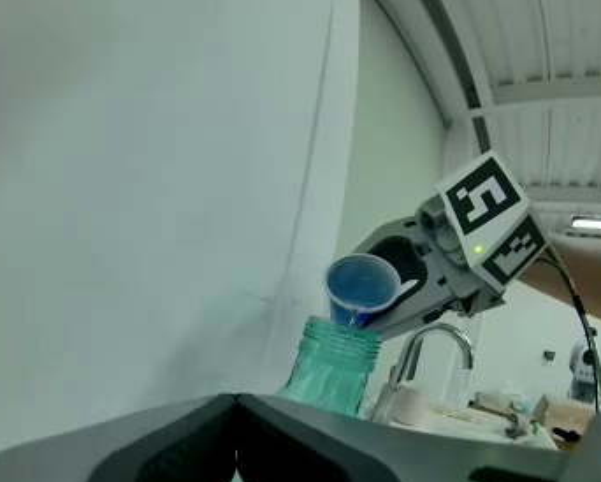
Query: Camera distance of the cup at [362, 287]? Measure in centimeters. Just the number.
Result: 26.9
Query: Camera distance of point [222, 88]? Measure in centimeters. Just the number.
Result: 25.7
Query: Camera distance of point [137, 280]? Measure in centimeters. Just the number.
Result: 19.0
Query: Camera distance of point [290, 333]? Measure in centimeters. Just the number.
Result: 33.6
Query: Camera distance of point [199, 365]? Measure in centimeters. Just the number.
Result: 23.3
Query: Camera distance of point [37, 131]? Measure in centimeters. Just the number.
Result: 12.8
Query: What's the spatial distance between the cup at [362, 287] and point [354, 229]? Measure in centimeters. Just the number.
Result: 51.9
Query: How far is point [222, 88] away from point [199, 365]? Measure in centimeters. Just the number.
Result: 29.2
